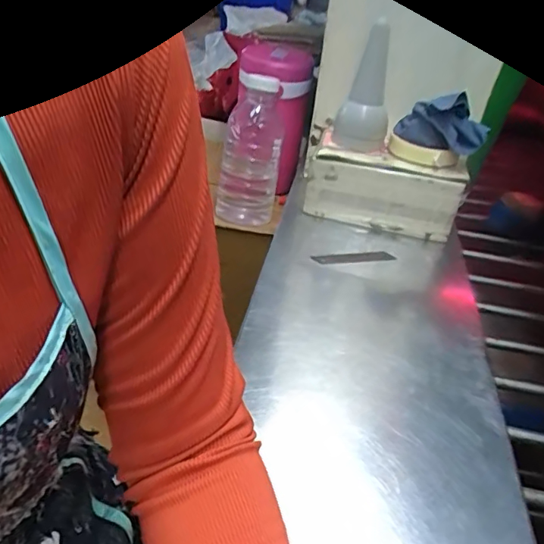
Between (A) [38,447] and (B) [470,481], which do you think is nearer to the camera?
(A) [38,447]

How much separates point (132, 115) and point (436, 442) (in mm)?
333

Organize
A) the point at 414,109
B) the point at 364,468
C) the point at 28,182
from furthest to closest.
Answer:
the point at 414,109 → the point at 364,468 → the point at 28,182

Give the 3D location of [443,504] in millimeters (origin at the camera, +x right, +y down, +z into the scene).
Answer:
(119, 161, 360)

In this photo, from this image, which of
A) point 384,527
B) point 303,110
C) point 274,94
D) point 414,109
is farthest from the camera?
point 303,110

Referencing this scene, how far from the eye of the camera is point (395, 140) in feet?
2.152

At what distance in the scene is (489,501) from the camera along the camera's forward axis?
36.7 cm

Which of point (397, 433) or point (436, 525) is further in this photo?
point (397, 433)

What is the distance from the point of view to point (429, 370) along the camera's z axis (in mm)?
475

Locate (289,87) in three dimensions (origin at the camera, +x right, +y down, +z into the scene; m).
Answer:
(0.029, -0.315, 0.887)

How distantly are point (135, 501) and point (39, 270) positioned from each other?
16.4cm

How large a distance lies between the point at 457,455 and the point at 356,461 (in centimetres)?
8.0

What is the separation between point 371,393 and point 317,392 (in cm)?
4.8

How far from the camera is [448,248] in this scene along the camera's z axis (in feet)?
2.156

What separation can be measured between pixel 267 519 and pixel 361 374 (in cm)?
19.9

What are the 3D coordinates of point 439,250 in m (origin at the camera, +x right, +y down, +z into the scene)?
(0.213, -0.027, 0.661)

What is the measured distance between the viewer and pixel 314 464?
395mm

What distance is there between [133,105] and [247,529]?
212mm

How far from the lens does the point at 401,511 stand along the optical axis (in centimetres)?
35.2

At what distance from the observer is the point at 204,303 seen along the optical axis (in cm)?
26.8

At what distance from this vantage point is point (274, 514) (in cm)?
28.5

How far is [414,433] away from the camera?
411 millimetres

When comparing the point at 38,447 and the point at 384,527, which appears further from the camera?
the point at 384,527
